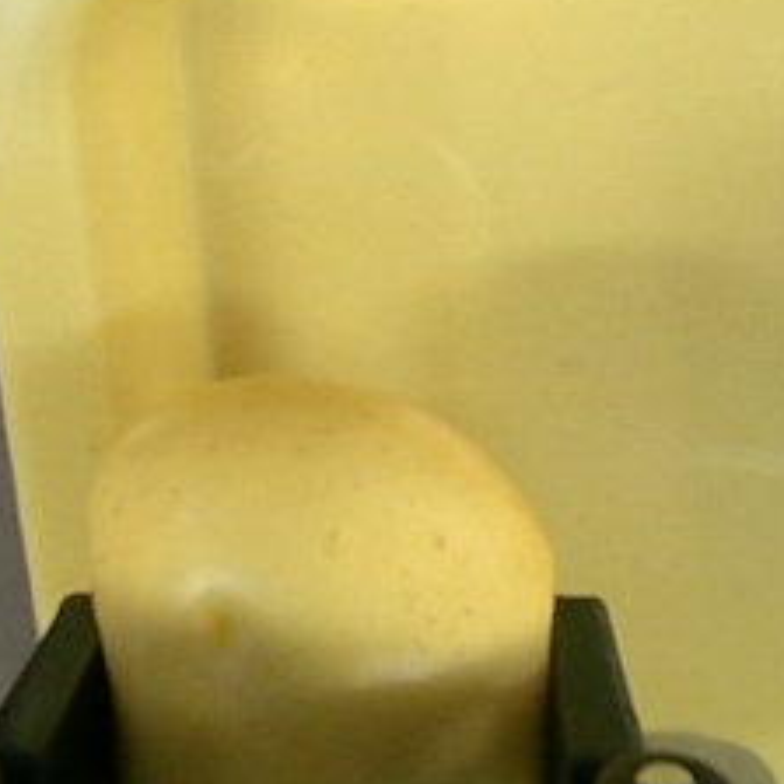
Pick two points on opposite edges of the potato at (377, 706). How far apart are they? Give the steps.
Physical size ~ 4.0 cm
Endpoints: (117, 706), (544, 706)
Apparent size = 544 - 117 = 427 px
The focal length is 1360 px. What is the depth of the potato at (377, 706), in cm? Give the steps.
Depth = focal length * physical size / apparent size = 1360 * 4.0 / 427 = 12.7 cm
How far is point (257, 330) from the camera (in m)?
0.206
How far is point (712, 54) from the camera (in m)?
0.193
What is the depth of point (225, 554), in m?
0.119
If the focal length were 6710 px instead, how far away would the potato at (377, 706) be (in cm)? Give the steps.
Depth = focal length * physical size / apparent size = 6710 * 4.0 / 427 = 62.9 cm
